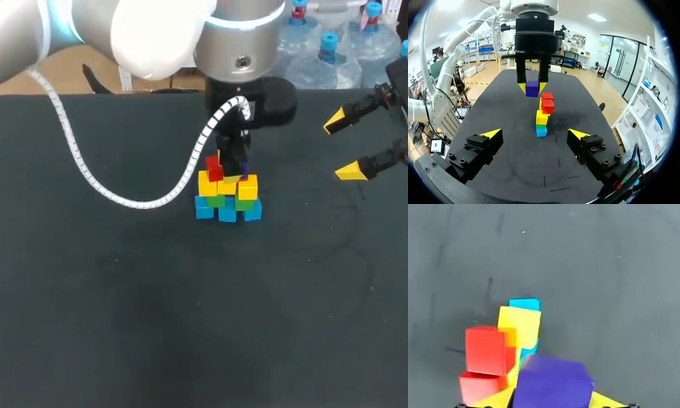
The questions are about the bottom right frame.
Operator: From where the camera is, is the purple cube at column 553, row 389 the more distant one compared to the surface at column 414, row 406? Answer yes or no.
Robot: No
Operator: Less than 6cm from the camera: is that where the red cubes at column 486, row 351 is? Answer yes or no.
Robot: No
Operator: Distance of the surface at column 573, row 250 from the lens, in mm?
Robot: Approx. 245mm
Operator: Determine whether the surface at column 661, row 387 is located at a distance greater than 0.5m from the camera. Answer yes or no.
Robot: No
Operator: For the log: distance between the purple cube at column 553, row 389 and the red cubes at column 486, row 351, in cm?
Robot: Approx. 7cm
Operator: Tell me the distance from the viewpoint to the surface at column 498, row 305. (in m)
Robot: Approx. 0.25m
